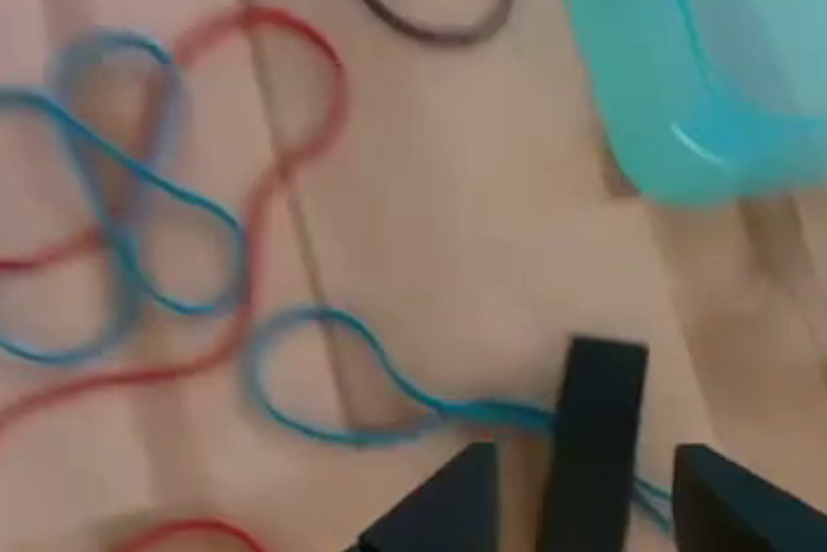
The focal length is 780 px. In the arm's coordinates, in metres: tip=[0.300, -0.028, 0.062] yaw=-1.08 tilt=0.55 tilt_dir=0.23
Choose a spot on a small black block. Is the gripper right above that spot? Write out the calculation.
Small black block: pixel (591, 489)
Spot straight below the gripper: (523, 485)
Offset right in the image ~ 0.016 m
Offset up in the image ~ 0.000 m
Image right, in the arm's axes = (cos(yaw), sin(yaw)) = (cos(-1.08), sin(-1.08)) = (0.471, -0.882)
Image up, in the arm's axes = (-sin(yaw), cos(yaw)) = (0.882, 0.471)
Move = offset right * image right + offset up * image up = 0.016 * (0.471, -0.882) + 0.000 * (0.882, 0.471) = (0.008, -0.014) m
New position = tip + move = (0.300, -0.028) + (0.008, -0.014) = (0.308, -0.042) m
Distance to move = sqrt(0.008**2 + (-0.014)**2) = 0.016 m
Lined up (within 0.02 m)? 0.016 < 0.02, so yes
